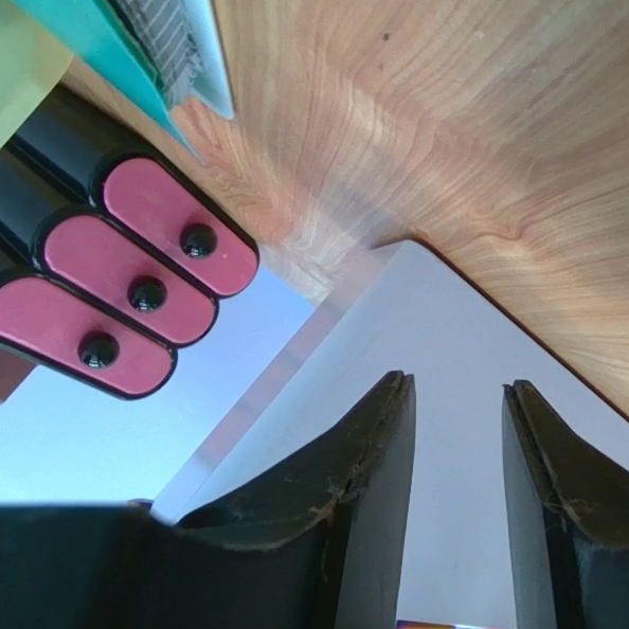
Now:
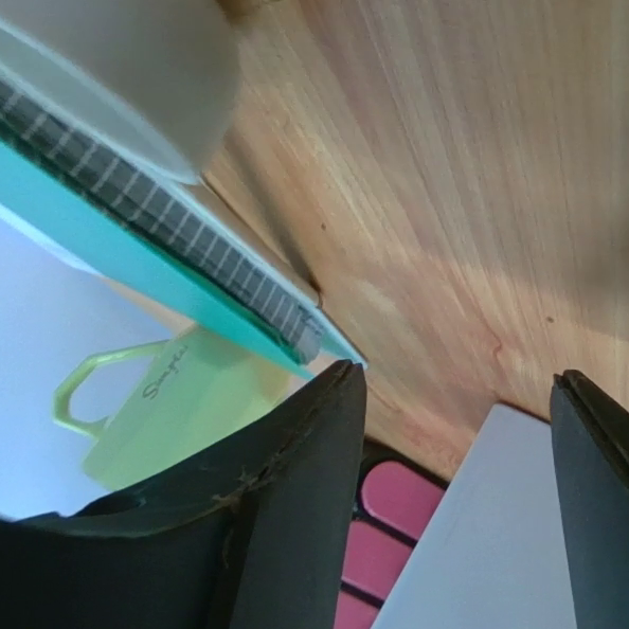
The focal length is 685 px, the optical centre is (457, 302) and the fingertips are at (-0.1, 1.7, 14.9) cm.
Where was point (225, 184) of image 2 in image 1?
out of view
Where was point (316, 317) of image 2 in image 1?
[201, 47]
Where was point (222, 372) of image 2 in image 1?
out of view
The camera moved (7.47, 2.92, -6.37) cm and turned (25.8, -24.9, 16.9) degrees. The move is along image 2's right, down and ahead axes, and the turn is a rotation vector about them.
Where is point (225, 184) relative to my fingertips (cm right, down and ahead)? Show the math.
Match in image 1: out of view, so can't triangulate
Depth by eye ~ 20.1 cm
Right of the camera = (x - centre x) * depth / focal length = (225 - 457) * 20.1 / 685 = -6.8 cm
Down from the camera = (y - centre y) * depth / focal length = (184 - 302) * 20.1 / 685 = -3.5 cm
Offset = (right, down, depth) - fingertips = (-6.8, -3.5, 20.1) - (-0.1, 1.7, 14.9) = (-6.7, -5.2, 5.2) cm
Between the fingers? no
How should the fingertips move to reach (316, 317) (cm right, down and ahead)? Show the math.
Match in image 1: (201, 47)
Lens distortion: small
With the camera's turn undone = (201, 47) rotated by (-25.8, 24.9, -16.9) degrees = (503, 406)
Disparity in x = 503 - 316 = 187 px
Pixels from centre = 503 - 457 = 46 px
Depth = (focal length * move right - pixels from centre * move ahead) / disparity = (685 * 7.47 - 46 * (-6.37)) / 187 = (5116.95 - (-293.02)) / 187 = 5409.97 / 187 = 28.9 cm
Right of the camera = (x - centre x) * depth / focal length = (316 - 457) * 28.9 / 685 = -5.9 cm
Down from the camera = (y - centre y) * depth / focal length = (317 - 302) * 28.9 / 685 = 0.6 cm
Offset = (right, down, depth) - fingertips = (-5.9, 0.6, 28.9) - (-0.1, 1.7, 14.9) = (-5.8, -1.1, 14.0) cm
Between the fingers? no
